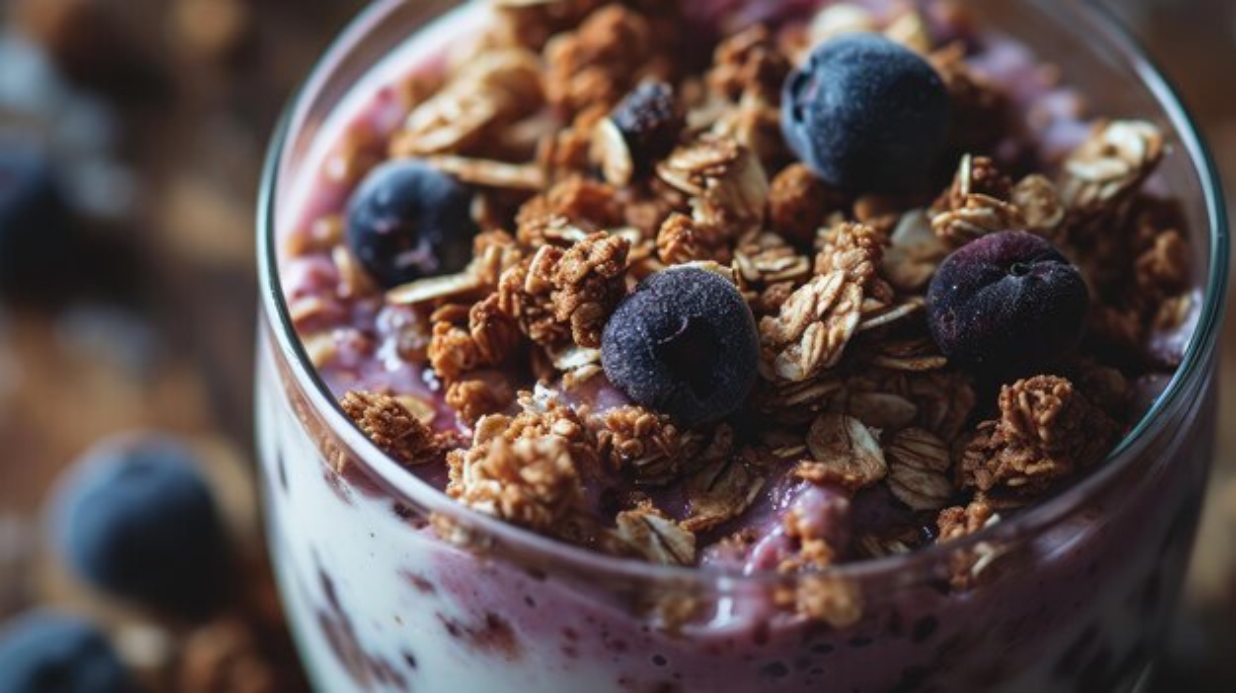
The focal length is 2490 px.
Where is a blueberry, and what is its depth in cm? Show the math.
Pixel: (143, 526)
Edge pixels: (81, 459), (216, 605)
Span in pixels = sqrt((216 - 81)^2 + (605 - 459)^2) = 199 px
Real span ≈ 1.5 cm
Distance = focal length * real span / span in pixels = 2490 * 1.5 / 199 = 18.8 cm
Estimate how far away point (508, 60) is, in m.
0.157
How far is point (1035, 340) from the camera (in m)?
0.136
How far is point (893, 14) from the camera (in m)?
0.164
